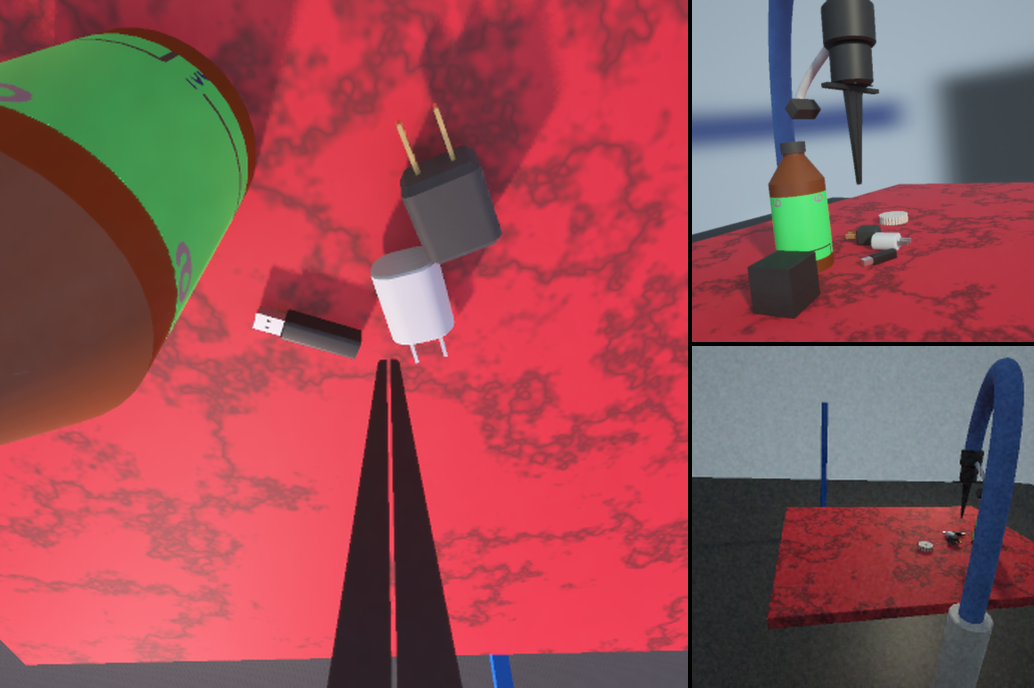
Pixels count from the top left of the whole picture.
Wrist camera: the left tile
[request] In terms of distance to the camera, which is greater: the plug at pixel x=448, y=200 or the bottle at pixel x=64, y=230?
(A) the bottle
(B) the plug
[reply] (B)
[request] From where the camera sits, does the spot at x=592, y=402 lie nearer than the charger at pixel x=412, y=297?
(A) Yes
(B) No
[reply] (B)
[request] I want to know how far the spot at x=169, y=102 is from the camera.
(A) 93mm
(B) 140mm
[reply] (B)
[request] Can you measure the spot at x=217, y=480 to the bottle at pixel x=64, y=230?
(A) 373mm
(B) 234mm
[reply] (B)
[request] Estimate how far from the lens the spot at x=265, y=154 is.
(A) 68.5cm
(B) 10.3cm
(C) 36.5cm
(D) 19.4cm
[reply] (D)
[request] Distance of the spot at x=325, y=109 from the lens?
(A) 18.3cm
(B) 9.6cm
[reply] (A)
